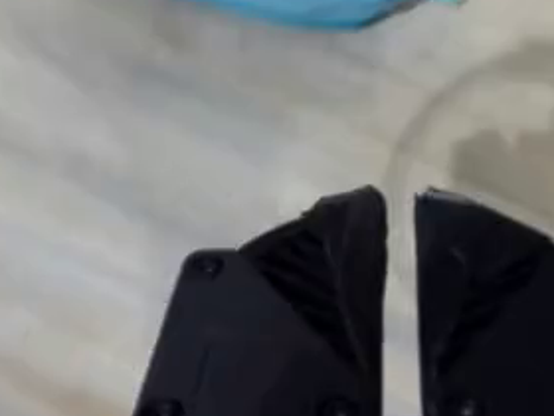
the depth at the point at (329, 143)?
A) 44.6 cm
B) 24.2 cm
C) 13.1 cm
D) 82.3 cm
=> A
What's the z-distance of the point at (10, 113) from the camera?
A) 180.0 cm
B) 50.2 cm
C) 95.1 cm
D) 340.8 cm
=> B
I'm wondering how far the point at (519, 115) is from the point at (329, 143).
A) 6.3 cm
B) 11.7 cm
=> B
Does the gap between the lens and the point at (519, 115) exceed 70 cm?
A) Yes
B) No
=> B
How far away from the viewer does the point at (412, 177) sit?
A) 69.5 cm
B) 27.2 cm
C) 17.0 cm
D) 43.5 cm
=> D
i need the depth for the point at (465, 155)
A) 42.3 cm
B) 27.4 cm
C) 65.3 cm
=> A
